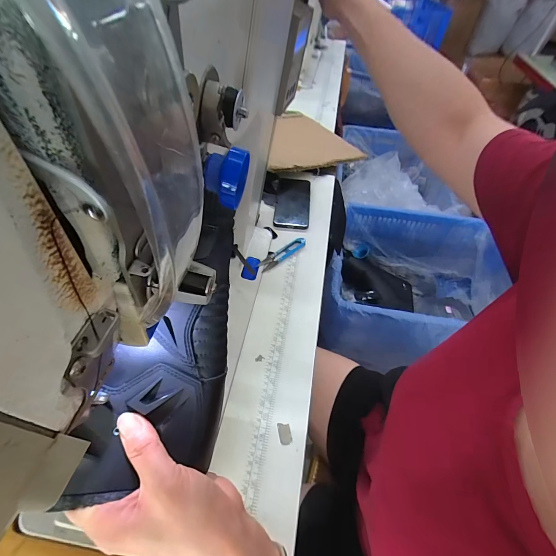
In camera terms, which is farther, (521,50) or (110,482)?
(521,50)

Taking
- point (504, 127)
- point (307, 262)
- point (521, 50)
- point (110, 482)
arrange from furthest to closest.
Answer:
1. point (521, 50)
2. point (307, 262)
3. point (504, 127)
4. point (110, 482)

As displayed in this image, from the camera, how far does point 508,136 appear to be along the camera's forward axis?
29.3cm

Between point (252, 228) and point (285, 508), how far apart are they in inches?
18.48

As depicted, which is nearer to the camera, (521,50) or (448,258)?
(448,258)

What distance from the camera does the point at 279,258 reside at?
0.57 meters

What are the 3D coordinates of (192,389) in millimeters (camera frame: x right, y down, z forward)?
(-68, 89, 230)

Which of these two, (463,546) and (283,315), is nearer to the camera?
(463,546)

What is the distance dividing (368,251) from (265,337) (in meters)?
0.75

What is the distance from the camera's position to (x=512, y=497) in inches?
6.68

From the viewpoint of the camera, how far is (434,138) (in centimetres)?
37.4

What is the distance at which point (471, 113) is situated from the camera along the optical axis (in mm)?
342

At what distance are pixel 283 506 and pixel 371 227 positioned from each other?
0.93m

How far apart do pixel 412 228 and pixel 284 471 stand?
3.075 ft

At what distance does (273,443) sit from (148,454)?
0.715 feet

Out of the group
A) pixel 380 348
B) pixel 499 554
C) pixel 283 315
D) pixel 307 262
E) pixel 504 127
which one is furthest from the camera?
pixel 380 348

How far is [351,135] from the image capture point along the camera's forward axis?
1.74 m

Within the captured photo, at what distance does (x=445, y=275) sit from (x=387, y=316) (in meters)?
0.62

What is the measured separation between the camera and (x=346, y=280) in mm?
1054

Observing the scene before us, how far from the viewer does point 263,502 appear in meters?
0.34

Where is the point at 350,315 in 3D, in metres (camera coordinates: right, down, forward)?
(0.183, 0.095, 0.732)

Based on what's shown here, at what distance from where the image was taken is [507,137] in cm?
29.4

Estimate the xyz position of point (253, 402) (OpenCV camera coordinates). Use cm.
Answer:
(-3.5, 17.5, 40.7)
